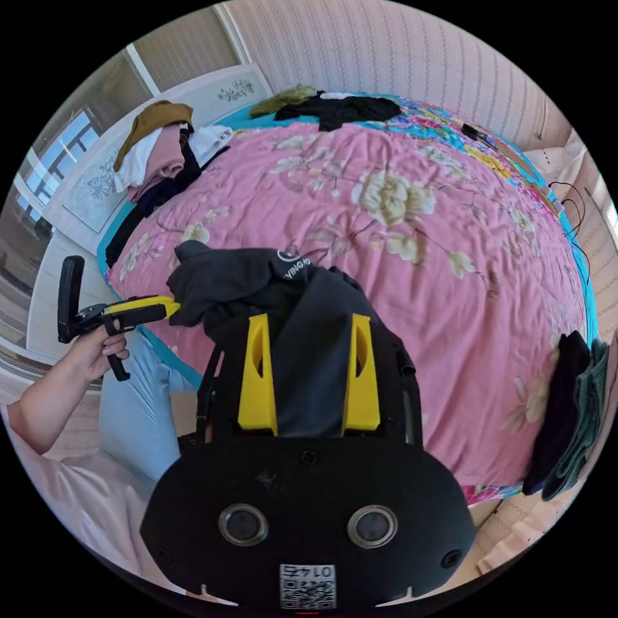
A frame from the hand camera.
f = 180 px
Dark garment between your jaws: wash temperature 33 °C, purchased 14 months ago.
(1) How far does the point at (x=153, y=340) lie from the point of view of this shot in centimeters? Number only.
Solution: 27.7
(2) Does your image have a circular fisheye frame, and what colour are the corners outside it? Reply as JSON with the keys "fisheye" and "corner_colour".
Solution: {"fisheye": true, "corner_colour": "black"}
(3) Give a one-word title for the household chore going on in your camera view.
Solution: Laundry
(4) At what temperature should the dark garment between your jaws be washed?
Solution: 33 °C
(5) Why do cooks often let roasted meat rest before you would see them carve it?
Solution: Resting helps the meat hold on to its juices when it is cut.
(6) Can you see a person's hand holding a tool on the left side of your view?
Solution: Yes, a hand on the left is holding a black and yellow gripper tool.
